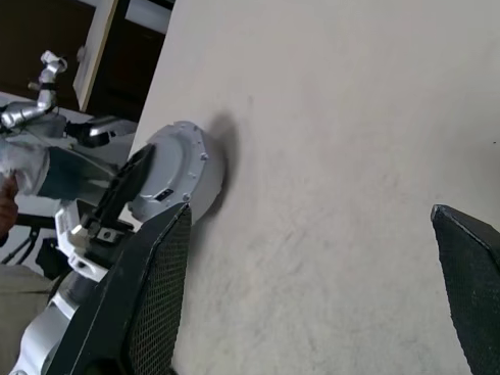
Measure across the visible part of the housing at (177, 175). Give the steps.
Physical size ≈ 6.0 cm
Edges: (151, 167), (220, 190)
Apparent size = sqrt((220 - 151)^2 + (190 - 167)^2) = 73 px
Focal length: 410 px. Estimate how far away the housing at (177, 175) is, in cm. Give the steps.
Depth = focal length * physical size / apparent size = 410 * 6.0 / 73 = 33.7 cm
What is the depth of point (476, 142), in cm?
17.1
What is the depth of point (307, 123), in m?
0.27
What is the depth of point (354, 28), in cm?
26.0
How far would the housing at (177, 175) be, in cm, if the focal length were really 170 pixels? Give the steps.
Depth = focal length * physical size / apparent size = 170 * 6.0 / 73 = 14.0 cm
